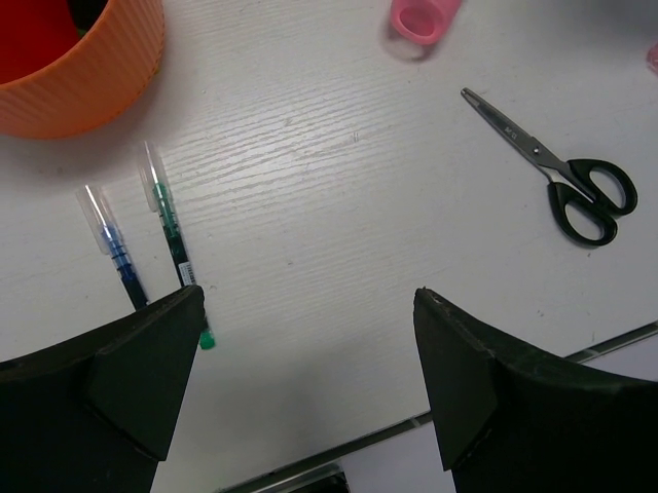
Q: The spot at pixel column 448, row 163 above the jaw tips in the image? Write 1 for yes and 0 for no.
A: 1
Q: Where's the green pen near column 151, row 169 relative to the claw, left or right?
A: left
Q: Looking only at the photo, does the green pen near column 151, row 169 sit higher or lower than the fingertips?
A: higher
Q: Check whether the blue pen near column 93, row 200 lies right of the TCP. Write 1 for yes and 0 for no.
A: 0
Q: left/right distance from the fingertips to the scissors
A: right by 0.191 meters
